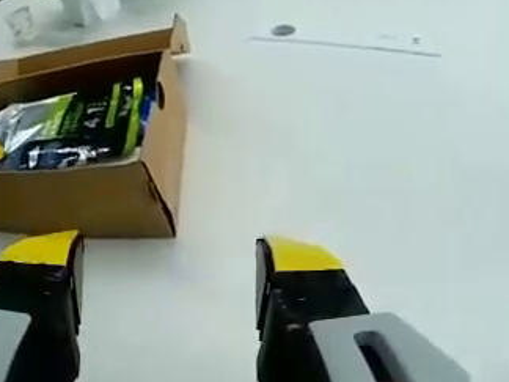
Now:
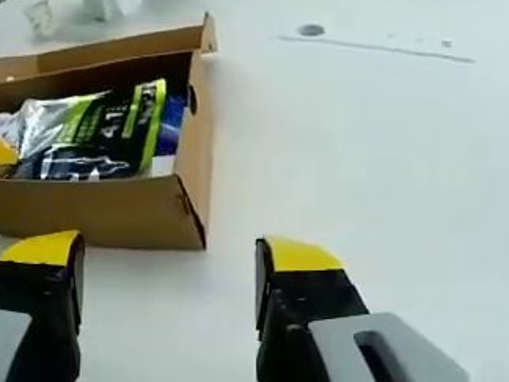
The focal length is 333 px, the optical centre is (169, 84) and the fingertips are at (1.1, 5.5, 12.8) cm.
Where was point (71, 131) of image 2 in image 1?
[55, 125]
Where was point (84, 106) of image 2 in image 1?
[64, 104]
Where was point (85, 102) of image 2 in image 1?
[65, 101]
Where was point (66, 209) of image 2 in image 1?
[48, 200]
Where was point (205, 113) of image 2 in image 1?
[175, 110]
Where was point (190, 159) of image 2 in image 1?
[157, 150]
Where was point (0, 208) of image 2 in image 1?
out of view
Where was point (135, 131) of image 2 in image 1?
[117, 122]
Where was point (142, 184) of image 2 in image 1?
[115, 172]
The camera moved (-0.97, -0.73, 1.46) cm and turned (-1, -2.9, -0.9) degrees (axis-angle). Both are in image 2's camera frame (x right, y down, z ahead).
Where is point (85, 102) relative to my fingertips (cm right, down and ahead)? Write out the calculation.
Same point in image 1: (65, 101)
Lens distortion: small
With the camera's turn undone = (65, 101) rotated by (1, 2.9, 0.9) degrees = (83, 93)
Parallax in y = 93 − 102 = -9 px, too small to triangulate
Depth ≈ 32.4 cm
Right of the camera = (x − centre x) × depth ÷ focal length = (85 − 169) × 32.4 ÷ 333 = -8.2 cm
Down from the camera = (y − centre y) × depth ÷ focal length = (102 − 84) × 32.4 ÷ 333 = 1.8 cm
Offset = (right, down, depth) − fingertips = (-8.2, 1.8, 32.4) − (1.1, 5.5, 12.8) = (-9.3, -3.7, 19.6) cm
Between the fingers? no
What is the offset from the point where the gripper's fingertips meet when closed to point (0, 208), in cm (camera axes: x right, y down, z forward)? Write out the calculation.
Same point in image 1: out of view, so can't triangulate
Depth ≈ 24.2 cm
Right of the camera ≈ -14.2 cm
Down from the camera ≈ 10.5 cm
Offset = (right, down, depth) − fingertips = (-14.2, 10.5, 24.2) − (1.1, 5.5, 12.8) = (-15.3, 5.0, 11.4) cm
Between the fingers? no
